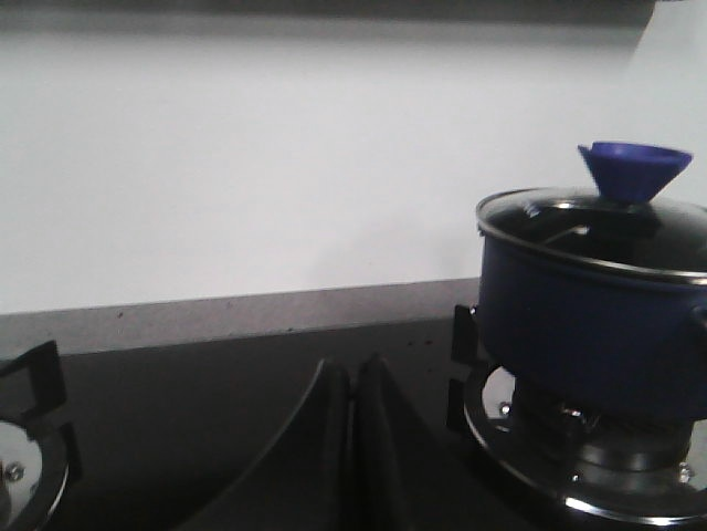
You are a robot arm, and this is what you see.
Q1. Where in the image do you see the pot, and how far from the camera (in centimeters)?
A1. 591,321, 27.4 cm

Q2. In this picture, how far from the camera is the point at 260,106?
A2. 51.0 cm

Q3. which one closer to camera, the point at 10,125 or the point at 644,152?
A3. The point at 644,152

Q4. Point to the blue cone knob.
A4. 632,170

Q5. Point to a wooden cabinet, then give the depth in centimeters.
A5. Not in frame

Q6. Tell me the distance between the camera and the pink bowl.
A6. Not found

